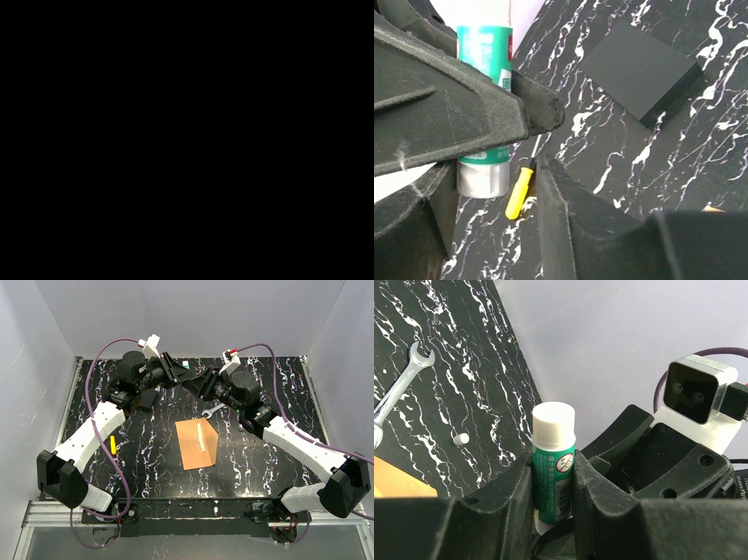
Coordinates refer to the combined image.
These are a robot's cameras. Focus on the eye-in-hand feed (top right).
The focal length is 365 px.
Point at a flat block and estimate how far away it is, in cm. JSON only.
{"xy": [640, 71], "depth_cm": 49.5}
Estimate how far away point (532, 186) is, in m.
0.57
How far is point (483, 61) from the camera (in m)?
0.12
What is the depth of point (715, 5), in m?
0.49
